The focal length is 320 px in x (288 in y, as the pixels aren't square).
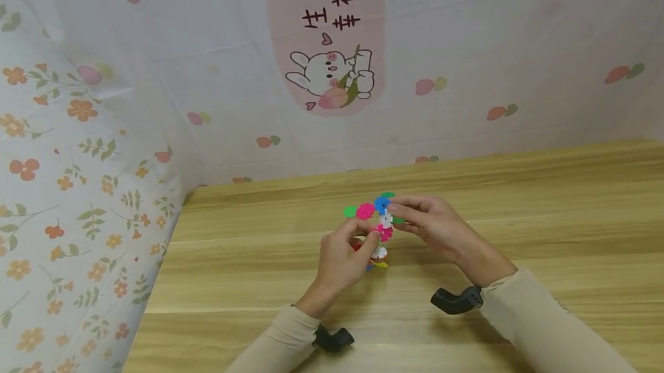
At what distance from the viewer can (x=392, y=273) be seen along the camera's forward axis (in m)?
0.57

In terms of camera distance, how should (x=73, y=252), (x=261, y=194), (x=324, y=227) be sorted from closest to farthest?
(x=73, y=252)
(x=324, y=227)
(x=261, y=194)

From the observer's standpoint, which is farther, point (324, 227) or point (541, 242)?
point (324, 227)

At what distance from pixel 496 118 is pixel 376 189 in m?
0.27

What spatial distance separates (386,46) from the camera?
0.52 metres

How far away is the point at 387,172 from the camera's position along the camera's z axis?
745 mm

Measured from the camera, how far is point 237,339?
52.1cm

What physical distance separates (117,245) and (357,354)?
46.1 centimetres

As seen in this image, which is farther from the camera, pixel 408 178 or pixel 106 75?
pixel 408 178

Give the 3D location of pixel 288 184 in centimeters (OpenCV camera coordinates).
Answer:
(-10.5, -0.4, 76.3)

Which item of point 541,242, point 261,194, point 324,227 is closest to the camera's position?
point 541,242

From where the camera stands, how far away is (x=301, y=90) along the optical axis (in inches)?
23.03

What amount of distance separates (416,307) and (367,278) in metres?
0.09

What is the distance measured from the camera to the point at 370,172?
753 mm

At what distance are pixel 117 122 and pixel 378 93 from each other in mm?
459

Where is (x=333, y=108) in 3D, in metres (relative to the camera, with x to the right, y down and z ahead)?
(0.002, -0.162, 0.621)

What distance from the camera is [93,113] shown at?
494mm

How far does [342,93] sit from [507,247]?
0.41 metres

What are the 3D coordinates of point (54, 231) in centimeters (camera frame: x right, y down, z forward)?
(-41.6, 7.5, 43.6)

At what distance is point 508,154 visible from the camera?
28.28 inches

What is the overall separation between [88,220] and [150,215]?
0.522 feet

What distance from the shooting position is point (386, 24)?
49.3cm

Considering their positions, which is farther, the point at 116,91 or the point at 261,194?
the point at 261,194
